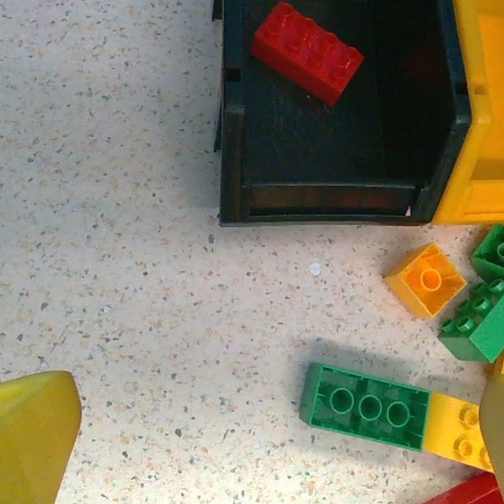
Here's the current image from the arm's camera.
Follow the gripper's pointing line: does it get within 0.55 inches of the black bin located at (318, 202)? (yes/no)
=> no
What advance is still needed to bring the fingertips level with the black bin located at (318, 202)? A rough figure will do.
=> ~6 inches
